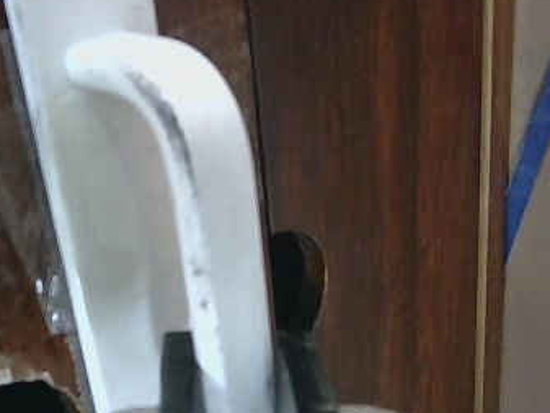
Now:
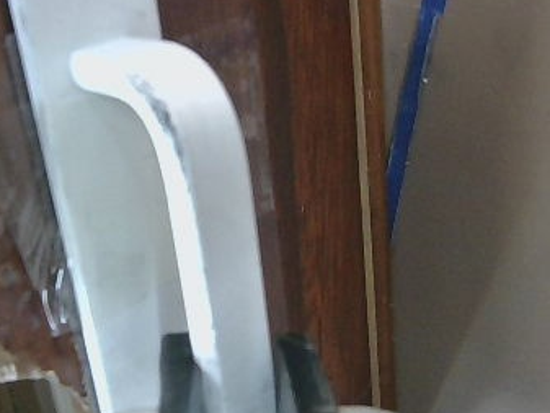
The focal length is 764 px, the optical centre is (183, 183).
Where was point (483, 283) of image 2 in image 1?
out of view
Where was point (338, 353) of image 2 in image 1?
[446, 403]
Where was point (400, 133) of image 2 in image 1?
[530, 146]
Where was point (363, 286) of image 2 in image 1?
[475, 324]
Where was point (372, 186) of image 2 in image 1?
[493, 209]
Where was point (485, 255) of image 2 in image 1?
out of view
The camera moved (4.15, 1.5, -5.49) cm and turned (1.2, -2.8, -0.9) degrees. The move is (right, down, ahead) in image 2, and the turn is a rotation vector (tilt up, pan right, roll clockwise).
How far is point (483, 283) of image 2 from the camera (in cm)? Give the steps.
In image 1: out of view, so can't triangulate
Estimated depth ≈ 29.6 cm
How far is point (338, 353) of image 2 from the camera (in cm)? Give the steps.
In image 1: (446, 403)
Lens distortion: small
Without the rotation = (446, 403) rotated by (-1.2, 2.8, 0.9) degrees = (487, 429)
Parallax in x = 487 − 338 = 149 px
Pixels from centre = 487 − 183 = 304 px
Depth = (focal length × move right − pixels from centre × move ahead) ÷ parallax = (764 × 4.15 − 304 × (-5.49)) ÷ 149 = (3170.6 − (-1668.96)) ÷ 149 = 4839.56 ÷ 149 = 32.5 cm
